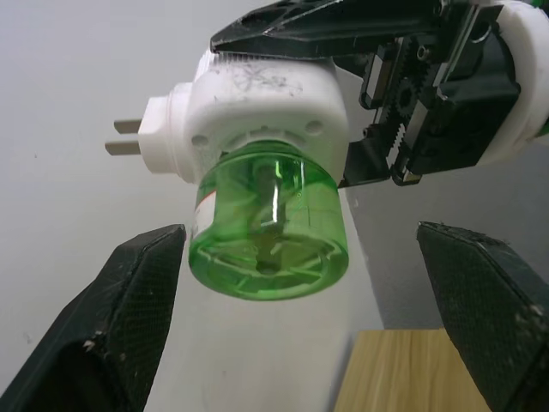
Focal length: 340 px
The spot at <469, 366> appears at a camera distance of 76 millimeters.
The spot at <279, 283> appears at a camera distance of 98 millimeters.
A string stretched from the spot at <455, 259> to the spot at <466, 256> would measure 4 millimeters.
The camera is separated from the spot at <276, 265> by 92 millimeters.
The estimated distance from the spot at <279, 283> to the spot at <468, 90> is 82 millimeters.
